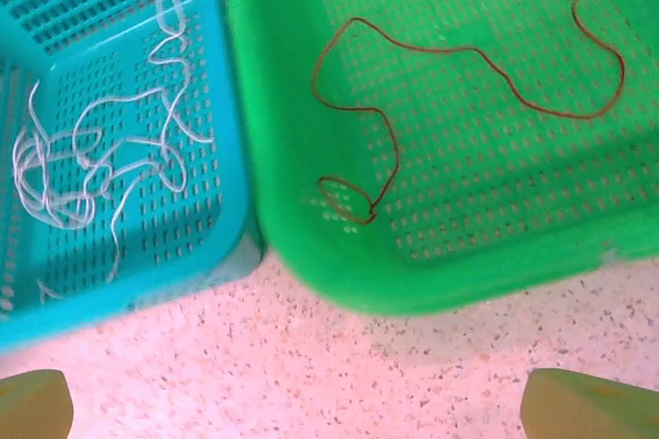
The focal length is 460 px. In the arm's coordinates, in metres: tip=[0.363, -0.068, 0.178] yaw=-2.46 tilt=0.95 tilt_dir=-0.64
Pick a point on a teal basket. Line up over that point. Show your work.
Teal basket: at (57, 12)
Spot straight below the gripper: (399, 421)
Error right in the image ≈ -0.263 m
Error up in the image ≈ 0.346 m
Image right, in the arm's axes = (cos(yaw), sin(yaw)) = (cos(-2.46), sin(-2.46)) = (-0.777, -0.630)
Image up, in the arm's axes = (-sin(yaw), cos(yaw)) = (0.630, -0.777)
Move = error right · image right + error up · image up = -0.263 · (-0.777, -0.630) + 0.346 · (0.630, -0.777) = (0.422, -0.103) m
Target = tip + move = (0.363, -0.068) + (0.422, -0.103) = (0.785, -0.171) m
Distance to move = √(0.422² + (-0.103)²) = 0.434 m
Lined up to begin with (within 0.02 m)? 0.434 ≥ 0.02, so no
